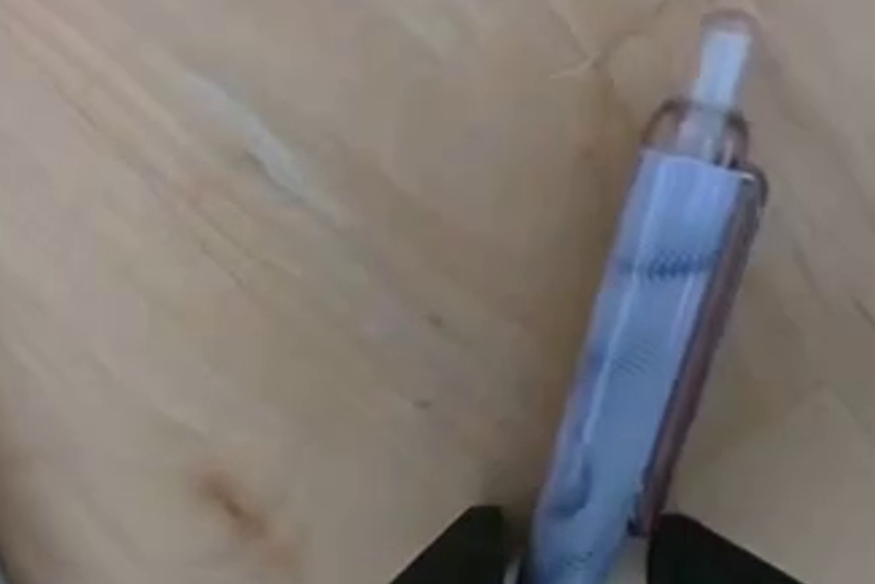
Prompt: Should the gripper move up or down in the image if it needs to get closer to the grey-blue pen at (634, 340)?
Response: up

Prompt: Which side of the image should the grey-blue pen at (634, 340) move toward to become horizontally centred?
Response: left

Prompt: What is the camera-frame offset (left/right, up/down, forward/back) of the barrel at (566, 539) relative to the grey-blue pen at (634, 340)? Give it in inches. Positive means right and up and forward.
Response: -0.2, -0.8, +0.3

